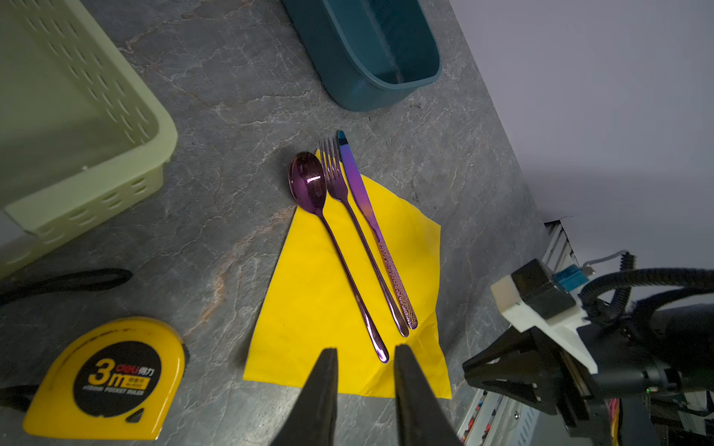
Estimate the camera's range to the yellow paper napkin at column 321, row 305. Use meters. 0.231 m
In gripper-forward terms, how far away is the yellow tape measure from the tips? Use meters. 0.023 m
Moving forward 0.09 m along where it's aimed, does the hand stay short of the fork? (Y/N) Y
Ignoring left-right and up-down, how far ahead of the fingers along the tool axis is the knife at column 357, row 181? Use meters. 0.209 m
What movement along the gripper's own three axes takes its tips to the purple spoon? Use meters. 0.045 m to the left, 0.014 m up and 0.159 m forward
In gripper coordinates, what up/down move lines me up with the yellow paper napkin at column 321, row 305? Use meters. 0.081 m down
